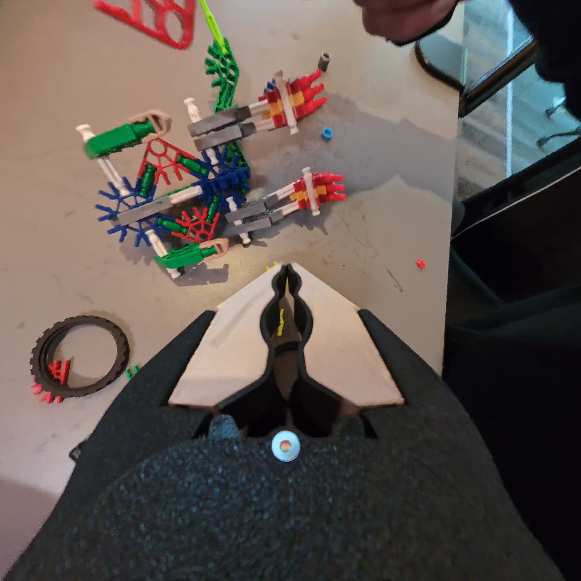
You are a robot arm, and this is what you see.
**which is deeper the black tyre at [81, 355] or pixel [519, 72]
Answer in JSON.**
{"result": "pixel [519, 72]"}

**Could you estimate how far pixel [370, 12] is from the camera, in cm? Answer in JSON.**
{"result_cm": 13.4}

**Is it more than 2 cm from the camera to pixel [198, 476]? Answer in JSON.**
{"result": true}

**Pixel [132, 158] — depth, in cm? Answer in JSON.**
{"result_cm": 17.2}

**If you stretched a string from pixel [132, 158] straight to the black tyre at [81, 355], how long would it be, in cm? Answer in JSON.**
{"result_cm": 13.5}

